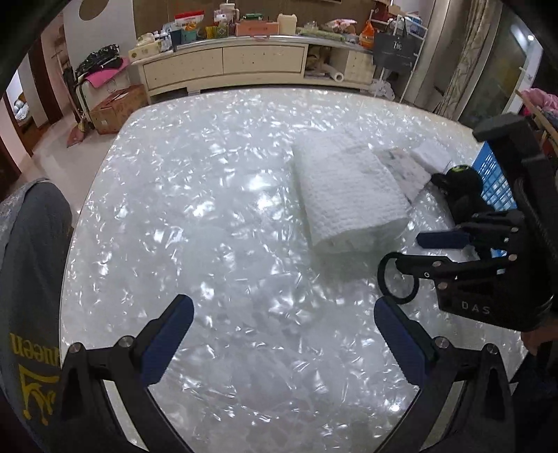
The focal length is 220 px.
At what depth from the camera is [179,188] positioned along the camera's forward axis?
0.202 metres

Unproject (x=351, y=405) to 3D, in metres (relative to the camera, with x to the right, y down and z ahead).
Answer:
(0.052, 0.130, 0.115)

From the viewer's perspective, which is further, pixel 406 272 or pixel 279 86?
pixel 279 86

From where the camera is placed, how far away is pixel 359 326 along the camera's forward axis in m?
0.149

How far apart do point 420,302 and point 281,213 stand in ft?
0.515

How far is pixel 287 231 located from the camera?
0.187 meters

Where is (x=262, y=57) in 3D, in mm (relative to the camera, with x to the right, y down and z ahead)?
(-128, -1158, 1049)

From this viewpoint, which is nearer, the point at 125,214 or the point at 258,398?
the point at 258,398

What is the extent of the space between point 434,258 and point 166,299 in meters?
0.216

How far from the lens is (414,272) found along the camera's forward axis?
0.153 metres

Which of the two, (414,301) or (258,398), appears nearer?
(258,398)

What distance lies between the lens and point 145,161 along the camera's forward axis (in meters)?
0.222

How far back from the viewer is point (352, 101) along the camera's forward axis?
13.66 inches

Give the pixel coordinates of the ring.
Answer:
(398, 279)

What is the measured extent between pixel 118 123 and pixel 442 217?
1530mm

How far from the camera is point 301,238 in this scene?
0.185 metres

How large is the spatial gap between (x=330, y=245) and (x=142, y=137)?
1.002ft

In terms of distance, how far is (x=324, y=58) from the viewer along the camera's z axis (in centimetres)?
131.7
